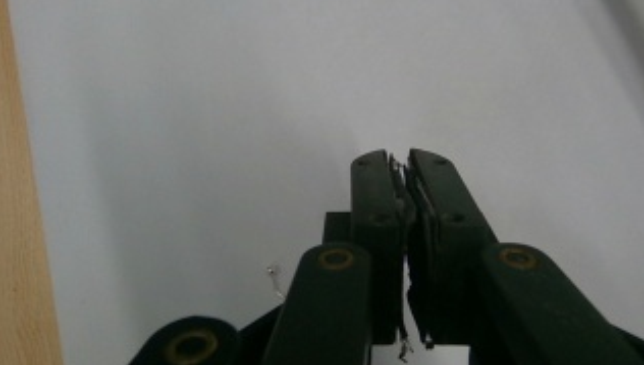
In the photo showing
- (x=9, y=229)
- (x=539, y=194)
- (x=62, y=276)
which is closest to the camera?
(x=539, y=194)

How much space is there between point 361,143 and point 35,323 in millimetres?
148

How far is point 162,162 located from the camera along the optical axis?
16.6 centimetres

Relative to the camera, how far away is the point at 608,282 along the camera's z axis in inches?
5.36

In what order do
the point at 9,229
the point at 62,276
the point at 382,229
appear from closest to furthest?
the point at 382,229 < the point at 62,276 < the point at 9,229

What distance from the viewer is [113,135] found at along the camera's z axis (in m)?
0.170

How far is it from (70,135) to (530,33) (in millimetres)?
175

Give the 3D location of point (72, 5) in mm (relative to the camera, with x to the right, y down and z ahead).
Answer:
(-100, -71, 183)

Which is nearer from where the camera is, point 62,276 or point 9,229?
point 62,276

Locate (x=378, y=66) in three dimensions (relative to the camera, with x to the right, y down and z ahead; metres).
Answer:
(0.021, -0.043, 0.160)

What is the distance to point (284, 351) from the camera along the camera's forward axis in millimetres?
54

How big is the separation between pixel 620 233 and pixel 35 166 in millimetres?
208

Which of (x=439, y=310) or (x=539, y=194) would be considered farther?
(x=539, y=194)

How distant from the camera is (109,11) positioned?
0.591 feet

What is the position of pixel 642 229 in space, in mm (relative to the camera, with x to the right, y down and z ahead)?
(105, 16, 137)

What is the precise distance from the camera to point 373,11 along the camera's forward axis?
0.164 m

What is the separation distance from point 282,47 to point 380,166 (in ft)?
0.285

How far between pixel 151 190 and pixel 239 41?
6.4 cm

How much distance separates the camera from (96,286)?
0.529 ft

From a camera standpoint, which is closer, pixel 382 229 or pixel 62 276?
pixel 382 229

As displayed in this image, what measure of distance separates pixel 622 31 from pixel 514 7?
0.129ft

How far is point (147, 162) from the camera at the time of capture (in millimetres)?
166

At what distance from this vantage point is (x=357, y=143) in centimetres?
15.6
